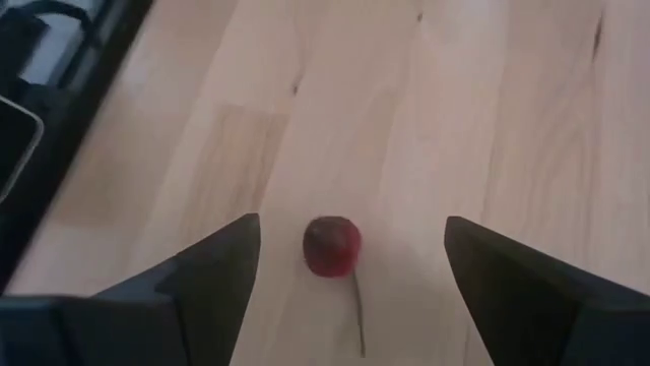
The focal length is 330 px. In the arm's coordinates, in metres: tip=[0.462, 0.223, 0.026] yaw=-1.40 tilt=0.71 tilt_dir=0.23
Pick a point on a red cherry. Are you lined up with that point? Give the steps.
Red cherry: pixel (331, 245)
Where the gripper would land if lowered straight down: (354, 243)
Offset right in the picture ≈ -0.008 m
Offset up in the picture ≈ -0.001 m
Picture right, in the arm's axes = (cos(yaw), sin(yaw)) = (cos(-1.40), sin(-1.40)) = (0.170, -0.985)
Picture up, in the arm's axes = (-sin(yaw), cos(yaw)) = (0.985, 0.170)
Move = offset right · picture right + offset up · picture up = -0.008 · (0.170, -0.985) + (-0.001) · (0.985, 0.170) = (-0.002, 0.008) m
Goal = tip + move = (0.462, 0.223) + (-0.002, 0.008) = (0.460, 0.231) m
Distance to move = √((-0.002)² + 0.008²) = 0.008 m
Lined up (within 0.02 m)? 0.008 < 0.02, so yes
